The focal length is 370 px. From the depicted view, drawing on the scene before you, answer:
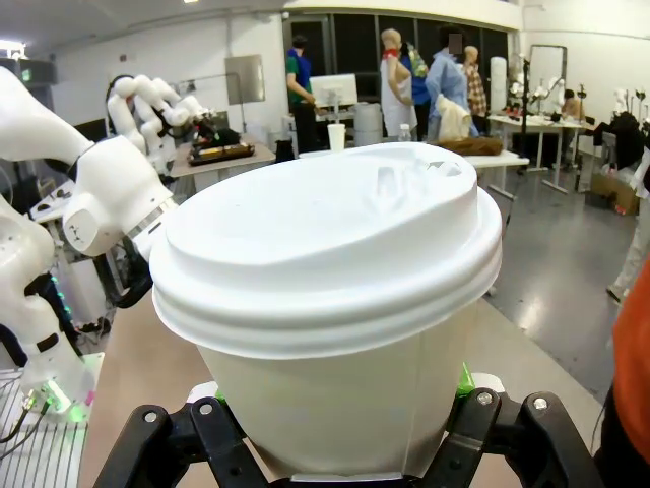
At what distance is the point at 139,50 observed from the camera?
16.092 feet

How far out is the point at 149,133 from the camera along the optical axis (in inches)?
97.89

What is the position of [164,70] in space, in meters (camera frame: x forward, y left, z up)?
(5.168, 2.632, 2.973)

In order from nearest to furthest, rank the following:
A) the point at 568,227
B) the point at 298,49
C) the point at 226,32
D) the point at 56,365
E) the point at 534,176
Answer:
1. the point at 56,365
2. the point at 568,227
3. the point at 298,49
4. the point at 534,176
5. the point at 226,32

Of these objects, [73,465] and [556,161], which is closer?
[73,465]

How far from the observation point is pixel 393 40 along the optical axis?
9.077 ft

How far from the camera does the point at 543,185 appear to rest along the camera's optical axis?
3.994m

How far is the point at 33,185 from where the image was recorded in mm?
2169

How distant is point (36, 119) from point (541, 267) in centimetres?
282.1

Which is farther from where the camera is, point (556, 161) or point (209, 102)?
point (209, 102)

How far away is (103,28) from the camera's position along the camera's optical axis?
4.164 meters

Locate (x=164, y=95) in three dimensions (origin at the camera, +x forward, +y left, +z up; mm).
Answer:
(2214, 1099, 1075)

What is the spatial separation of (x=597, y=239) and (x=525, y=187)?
1.447 m

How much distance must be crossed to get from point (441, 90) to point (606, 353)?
2241mm

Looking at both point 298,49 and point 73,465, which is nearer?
point 73,465

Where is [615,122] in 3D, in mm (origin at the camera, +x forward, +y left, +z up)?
(3037, -3260, 1455)

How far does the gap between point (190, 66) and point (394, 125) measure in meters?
4.099

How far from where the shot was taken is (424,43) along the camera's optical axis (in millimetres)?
5860

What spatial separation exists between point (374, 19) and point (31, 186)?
5.837 m

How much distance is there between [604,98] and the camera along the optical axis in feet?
13.604

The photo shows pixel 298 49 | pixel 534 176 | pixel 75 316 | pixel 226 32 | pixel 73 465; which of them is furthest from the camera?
pixel 226 32

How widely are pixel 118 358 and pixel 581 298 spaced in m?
2.479

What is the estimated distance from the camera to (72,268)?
1987mm
